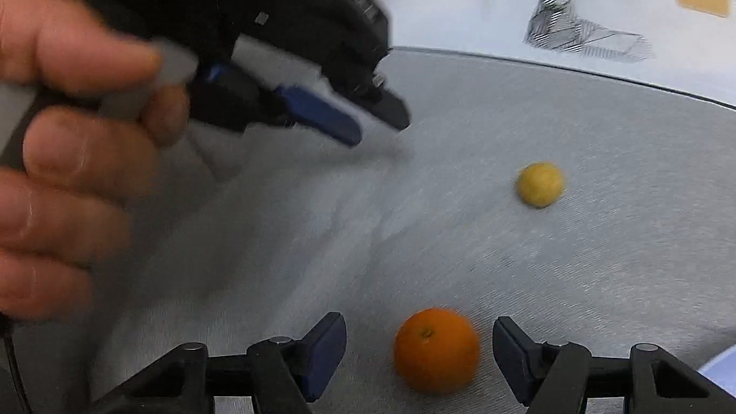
Input: Confirm or deny: the small yellow fruit is wider than 0.018 m.
Output: Yes
Input: Which would the camera see as farther away: the orange or the grey cloth?
Output: grey cloth
Input: what is distance of the small yellow fruit to the camera
Answer in meters. Just the number.
Output: 0.222
